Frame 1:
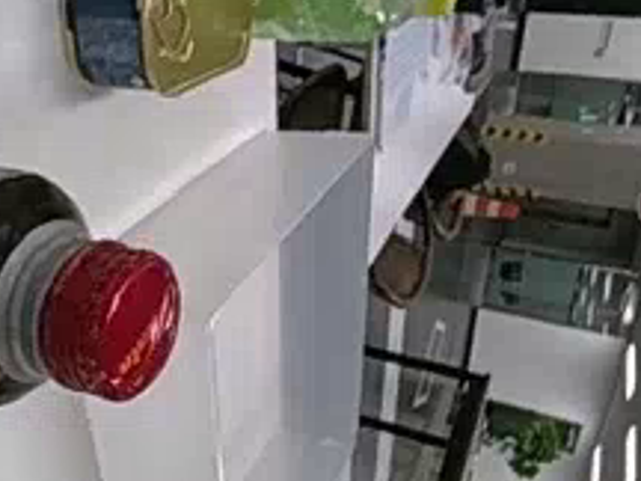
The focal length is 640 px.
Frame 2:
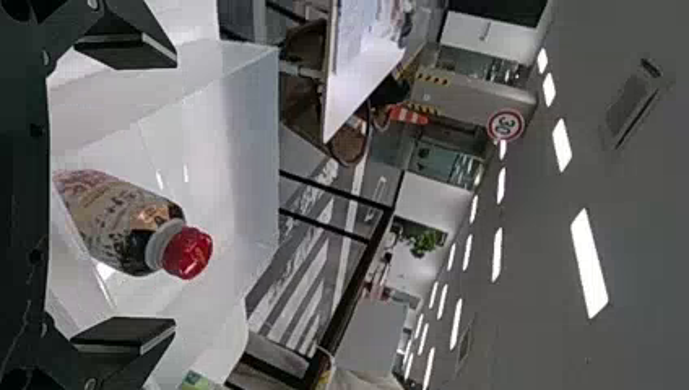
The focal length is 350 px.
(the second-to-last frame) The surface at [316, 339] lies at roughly 24.3 inches from the camera.
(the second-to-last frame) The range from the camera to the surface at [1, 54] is 10.1 inches.
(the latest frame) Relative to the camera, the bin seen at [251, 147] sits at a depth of 19.4 inches.
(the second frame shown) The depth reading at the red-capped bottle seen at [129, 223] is 10.2 inches.
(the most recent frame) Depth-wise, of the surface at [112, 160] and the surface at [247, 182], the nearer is the surface at [112, 160].
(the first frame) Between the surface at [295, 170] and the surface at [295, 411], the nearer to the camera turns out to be the surface at [295, 170].
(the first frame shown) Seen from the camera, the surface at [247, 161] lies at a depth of 18.2 inches.
